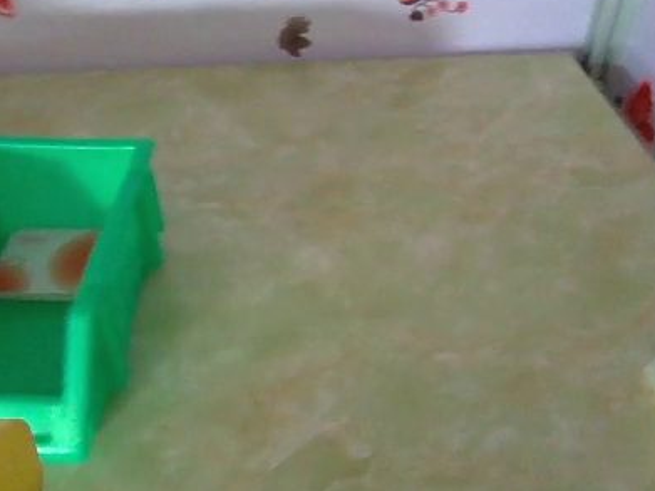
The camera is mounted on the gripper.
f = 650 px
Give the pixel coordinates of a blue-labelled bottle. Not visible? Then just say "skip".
skip
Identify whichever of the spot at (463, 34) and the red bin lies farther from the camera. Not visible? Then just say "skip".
skip
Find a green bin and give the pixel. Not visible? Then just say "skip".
(111, 273)
